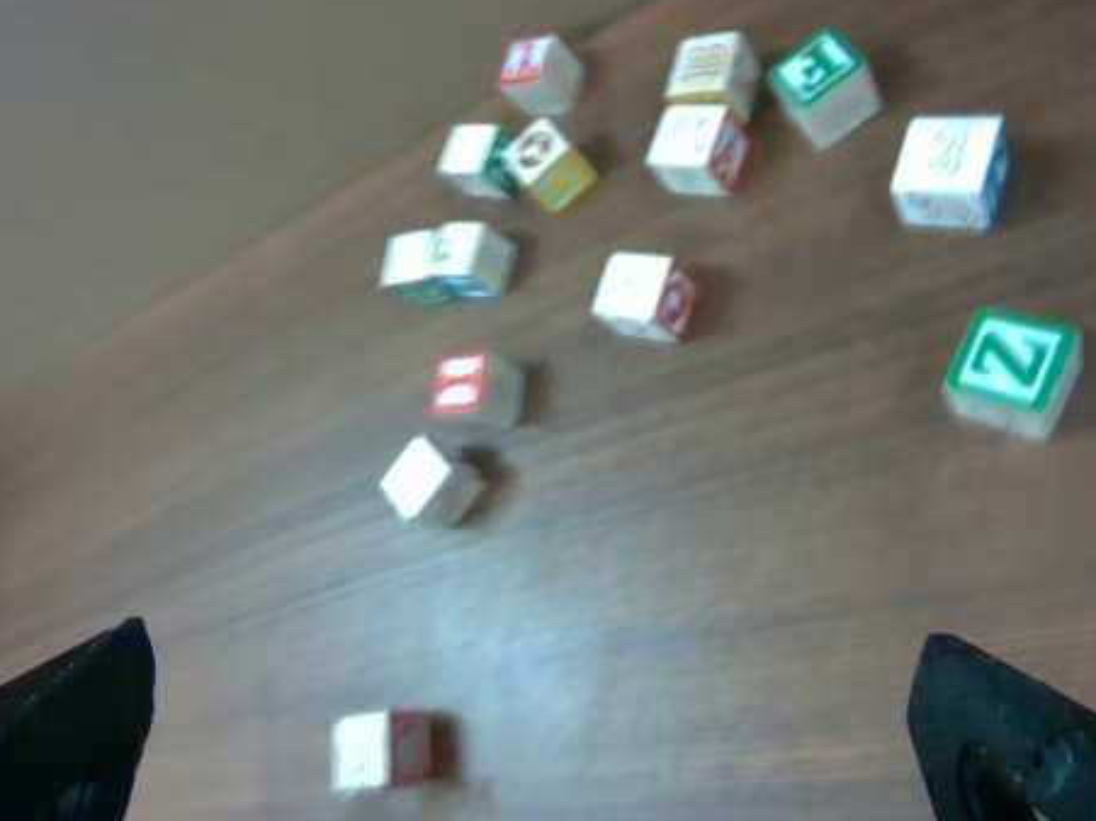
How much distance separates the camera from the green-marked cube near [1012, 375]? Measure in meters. 0.246 meters.
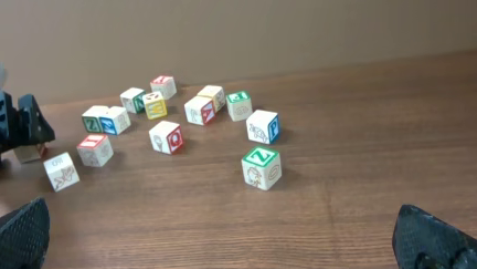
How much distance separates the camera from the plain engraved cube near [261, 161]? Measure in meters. 0.372 meters.
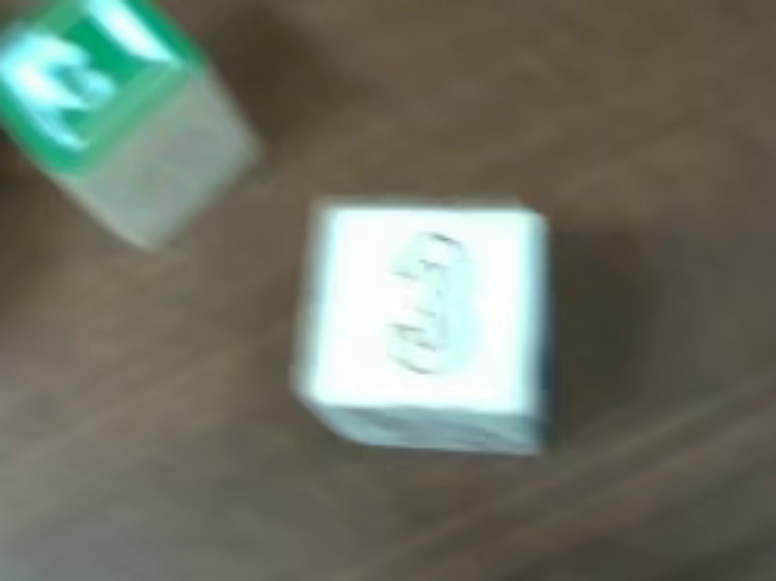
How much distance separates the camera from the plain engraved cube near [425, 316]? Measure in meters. 0.143 meters.
